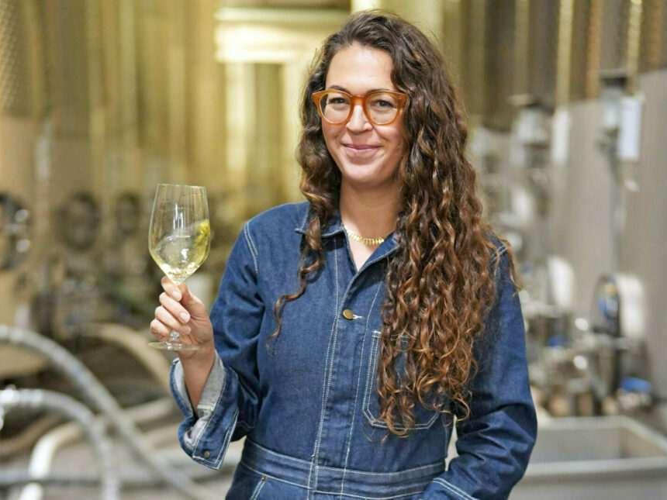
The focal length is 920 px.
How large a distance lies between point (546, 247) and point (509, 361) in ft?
10.2

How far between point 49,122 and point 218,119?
261 centimetres

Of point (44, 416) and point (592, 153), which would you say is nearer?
point (592, 153)

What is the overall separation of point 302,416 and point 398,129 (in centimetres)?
47

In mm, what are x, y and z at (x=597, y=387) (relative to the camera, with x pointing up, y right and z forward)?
(-534, 1028, 3593)

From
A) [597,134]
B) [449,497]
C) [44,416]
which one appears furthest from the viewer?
[44,416]

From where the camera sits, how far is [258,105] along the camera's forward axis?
262 inches

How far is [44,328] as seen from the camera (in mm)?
4181

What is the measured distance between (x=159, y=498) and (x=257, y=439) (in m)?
3.08

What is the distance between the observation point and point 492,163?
5.30 meters

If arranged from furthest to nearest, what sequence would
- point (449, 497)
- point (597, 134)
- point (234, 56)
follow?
point (234, 56) → point (597, 134) → point (449, 497)

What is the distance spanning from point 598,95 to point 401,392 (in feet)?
8.56

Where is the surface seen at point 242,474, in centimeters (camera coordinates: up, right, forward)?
(-36, -15, 150)

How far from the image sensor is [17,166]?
12.5ft

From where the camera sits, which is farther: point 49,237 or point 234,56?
point 234,56

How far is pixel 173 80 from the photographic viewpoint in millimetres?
5966

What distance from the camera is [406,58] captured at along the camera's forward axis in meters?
1.37

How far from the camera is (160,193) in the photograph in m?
1.32

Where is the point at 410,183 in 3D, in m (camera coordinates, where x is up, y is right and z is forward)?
(0.10, 0.12, 1.41)

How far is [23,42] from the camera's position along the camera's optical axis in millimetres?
3849

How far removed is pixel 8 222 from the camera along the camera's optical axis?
3.71 metres

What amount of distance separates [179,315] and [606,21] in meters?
2.82

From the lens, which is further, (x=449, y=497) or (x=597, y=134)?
(x=597, y=134)
